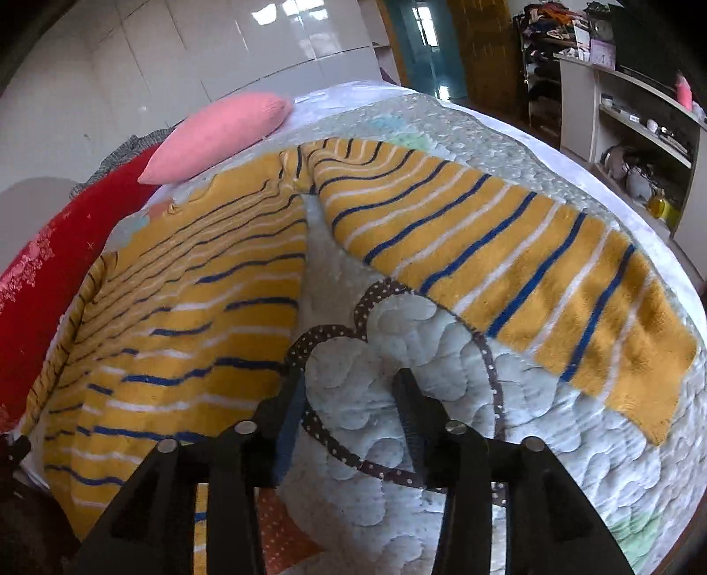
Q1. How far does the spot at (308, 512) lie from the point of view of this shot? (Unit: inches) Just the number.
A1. 3.7

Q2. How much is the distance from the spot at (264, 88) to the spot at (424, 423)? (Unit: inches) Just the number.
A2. 86.3

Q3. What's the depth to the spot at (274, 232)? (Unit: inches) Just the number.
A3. 8.4

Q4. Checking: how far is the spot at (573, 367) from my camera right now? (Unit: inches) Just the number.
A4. 3.8

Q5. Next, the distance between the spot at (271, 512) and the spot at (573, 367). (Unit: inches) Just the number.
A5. 6.3

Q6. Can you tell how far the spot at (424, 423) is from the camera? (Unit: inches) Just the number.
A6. 3.0

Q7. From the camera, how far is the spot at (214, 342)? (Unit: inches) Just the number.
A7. 6.1

